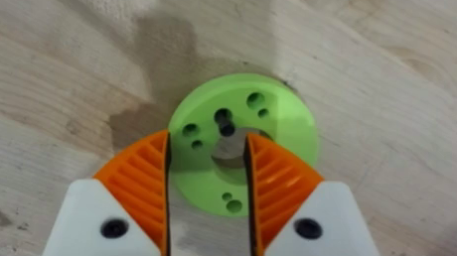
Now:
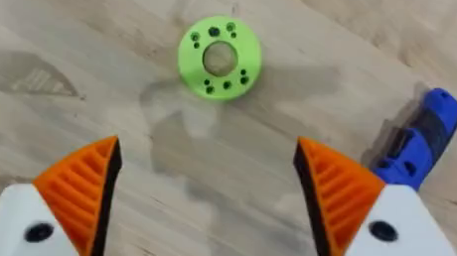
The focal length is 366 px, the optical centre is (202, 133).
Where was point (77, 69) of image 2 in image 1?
[4, 188]
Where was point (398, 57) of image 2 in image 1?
out of view
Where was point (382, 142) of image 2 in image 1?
out of view
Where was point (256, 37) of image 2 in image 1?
[320, 127]
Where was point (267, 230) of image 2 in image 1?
out of view
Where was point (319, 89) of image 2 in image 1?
[406, 197]
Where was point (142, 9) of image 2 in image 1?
[114, 87]
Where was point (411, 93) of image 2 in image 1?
out of view
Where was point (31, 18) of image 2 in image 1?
out of view
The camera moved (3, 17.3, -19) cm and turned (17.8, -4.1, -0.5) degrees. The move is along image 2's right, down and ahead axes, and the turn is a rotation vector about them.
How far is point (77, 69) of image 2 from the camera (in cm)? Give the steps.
Match in image 1: (4, 188)
Lens distortion: small
With the camera's turn undone = (4, 188) rotated by (-17.8, 4.1, 0.5) degrees = (18, 308)
Disparity in y = 308 - 69 = 239 px
Pixels from centre = 308 - 133 = 175 px
Depth = (focal length × move down - pixels from centre × move ahead) / disparity = (366 × 17.3 - 175 × (-19)) / 239 = (6331.8 - (-3325)) / 239 = 9656.8 / 239 = 40.4 cm
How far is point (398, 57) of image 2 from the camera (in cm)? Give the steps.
Match in image 1: out of view, so can't triangulate
Depth ≈ 41.2 cm
